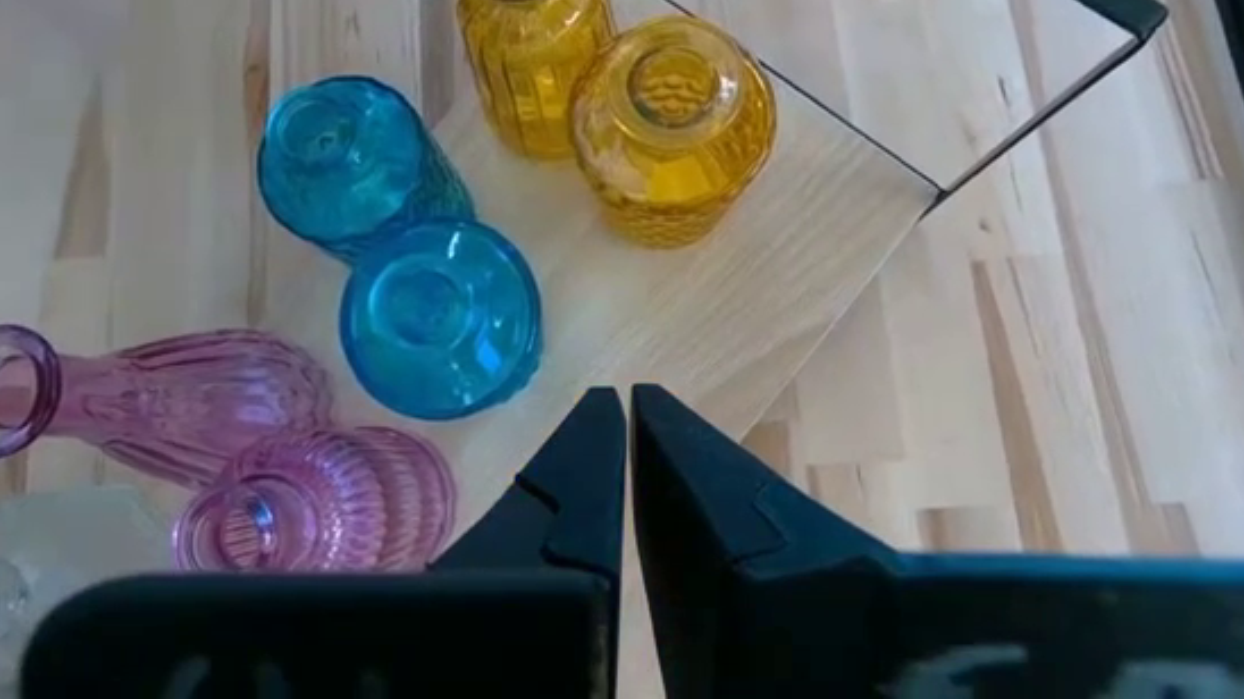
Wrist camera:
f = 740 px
width of the blue vase located at 359,178 in scene:
6.1cm
direct distance the small pink vase located at 334,498–the blue vase located at 359,178:
10.5cm
range to the small pink vase located at 334,498:
22.9cm
